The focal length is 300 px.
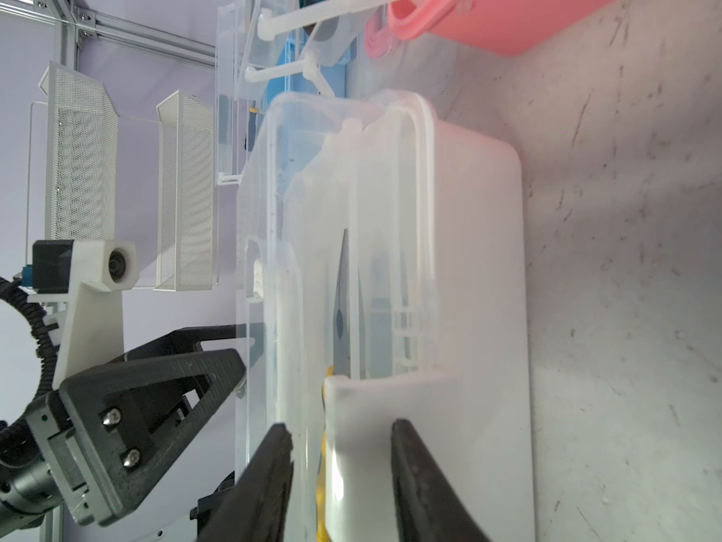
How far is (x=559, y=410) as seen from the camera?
15.1cm

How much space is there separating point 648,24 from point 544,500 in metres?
0.20

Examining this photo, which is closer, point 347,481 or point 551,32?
point 347,481

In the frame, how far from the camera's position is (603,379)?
0.448 feet

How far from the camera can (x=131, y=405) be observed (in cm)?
15.5

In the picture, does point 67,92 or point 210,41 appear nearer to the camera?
point 67,92

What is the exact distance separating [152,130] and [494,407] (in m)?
0.73

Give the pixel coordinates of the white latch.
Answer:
(378, 413)

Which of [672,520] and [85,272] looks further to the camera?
[85,272]

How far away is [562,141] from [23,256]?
31.17 inches

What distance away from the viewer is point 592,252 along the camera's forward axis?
140 millimetres

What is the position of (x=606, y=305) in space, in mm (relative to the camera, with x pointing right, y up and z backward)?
(102, -13, -136)

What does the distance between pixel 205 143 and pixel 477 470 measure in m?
0.59

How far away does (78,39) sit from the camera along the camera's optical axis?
0.53 meters

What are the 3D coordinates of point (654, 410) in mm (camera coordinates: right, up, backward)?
(109, -49, -123)

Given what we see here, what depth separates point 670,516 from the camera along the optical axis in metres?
0.12

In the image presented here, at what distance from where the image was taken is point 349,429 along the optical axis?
0.291 ft

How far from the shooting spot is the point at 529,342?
163 millimetres
